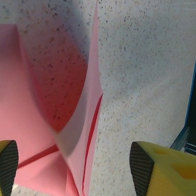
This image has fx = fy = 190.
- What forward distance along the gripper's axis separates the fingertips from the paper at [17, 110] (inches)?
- around 1.5 inches
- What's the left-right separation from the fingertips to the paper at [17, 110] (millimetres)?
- left by 38 millimetres
